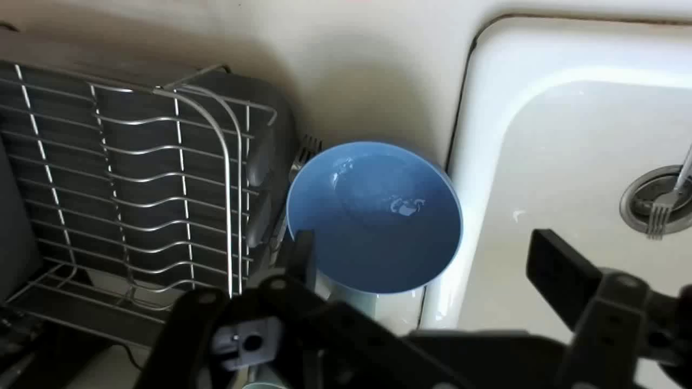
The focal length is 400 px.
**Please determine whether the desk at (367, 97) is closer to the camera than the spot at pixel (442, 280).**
yes

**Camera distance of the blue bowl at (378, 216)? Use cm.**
roughly 44.7 centimetres

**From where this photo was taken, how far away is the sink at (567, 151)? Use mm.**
roughly 552 millimetres

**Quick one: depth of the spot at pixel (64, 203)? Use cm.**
roughly 48.2 centimetres

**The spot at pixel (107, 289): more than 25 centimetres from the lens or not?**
yes

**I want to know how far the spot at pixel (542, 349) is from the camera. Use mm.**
roughly 90 millimetres

